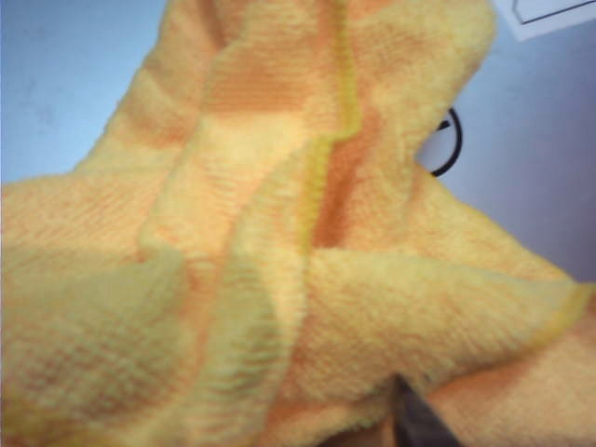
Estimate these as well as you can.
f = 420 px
How do the spot at (x=174, y=45) and the spot at (x=363, y=302) compare, which is closer to the camera?
The spot at (x=363, y=302)

What's the depth to the spot at (x=402, y=64)?
130 mm

which one closer to camera, the spot at (x=277, y=244) or the spot at (x=482, y=240)?
The spot at (x=277, y=244)

Estimate how far the spot at (x=386, y=286) lies from the spot at (x=174, y=45) in the physical scene.
97 mm

How much distance separates the camera from the spot at (x=386, y=286)?
99 mm

